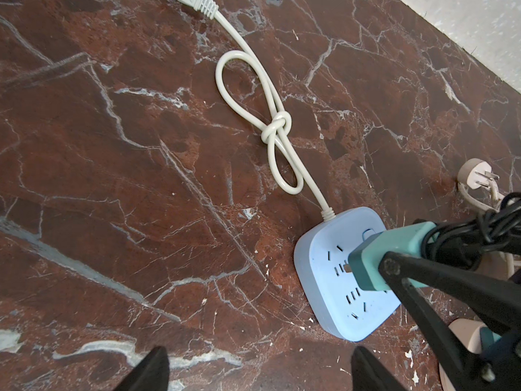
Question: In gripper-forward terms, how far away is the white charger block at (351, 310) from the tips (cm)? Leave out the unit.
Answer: 9.4

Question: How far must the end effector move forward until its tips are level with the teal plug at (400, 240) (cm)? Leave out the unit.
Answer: 6.5

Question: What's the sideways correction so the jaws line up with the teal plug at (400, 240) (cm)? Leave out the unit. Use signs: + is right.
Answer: +8.4

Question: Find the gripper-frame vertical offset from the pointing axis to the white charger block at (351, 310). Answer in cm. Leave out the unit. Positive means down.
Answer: +7.3

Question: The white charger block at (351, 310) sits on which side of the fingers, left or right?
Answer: right

